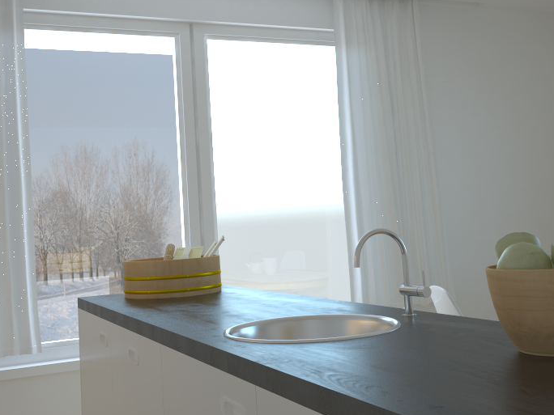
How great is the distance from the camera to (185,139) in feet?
14.0

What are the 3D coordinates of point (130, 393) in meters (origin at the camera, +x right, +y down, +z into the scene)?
(-0.43, 0.54, 2.13)

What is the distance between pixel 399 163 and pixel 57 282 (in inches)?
89.6

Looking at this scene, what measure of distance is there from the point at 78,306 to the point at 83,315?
9 cm

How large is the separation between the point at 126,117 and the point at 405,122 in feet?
6.08

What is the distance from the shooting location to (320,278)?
183 inches

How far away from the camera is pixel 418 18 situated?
4.90 m

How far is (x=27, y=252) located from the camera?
3.75 meters

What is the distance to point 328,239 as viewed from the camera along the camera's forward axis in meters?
4.69

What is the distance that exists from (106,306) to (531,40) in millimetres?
4215

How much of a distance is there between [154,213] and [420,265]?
179cm

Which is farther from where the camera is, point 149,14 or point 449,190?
point 449,190

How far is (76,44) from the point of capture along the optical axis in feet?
13.3

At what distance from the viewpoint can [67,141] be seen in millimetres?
4016

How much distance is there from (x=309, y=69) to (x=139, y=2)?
1208mm

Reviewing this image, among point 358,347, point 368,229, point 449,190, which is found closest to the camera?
point 358,347

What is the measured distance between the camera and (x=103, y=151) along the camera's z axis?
13.4ft

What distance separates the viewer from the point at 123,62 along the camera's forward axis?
417 cm

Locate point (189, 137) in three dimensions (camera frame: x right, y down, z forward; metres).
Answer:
(-0.53, -0.42, 4.29)

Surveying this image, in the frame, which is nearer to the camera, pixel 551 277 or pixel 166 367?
pixel 551 277

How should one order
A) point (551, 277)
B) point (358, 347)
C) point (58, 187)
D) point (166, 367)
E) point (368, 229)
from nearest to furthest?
point (551, 277)
point (358, 347)
point (166, 367)
point (58, 187)
point (368, 229)

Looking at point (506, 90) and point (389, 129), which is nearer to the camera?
point (389, 129)

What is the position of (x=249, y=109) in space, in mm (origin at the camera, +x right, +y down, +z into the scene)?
(-177, -620, 4501)
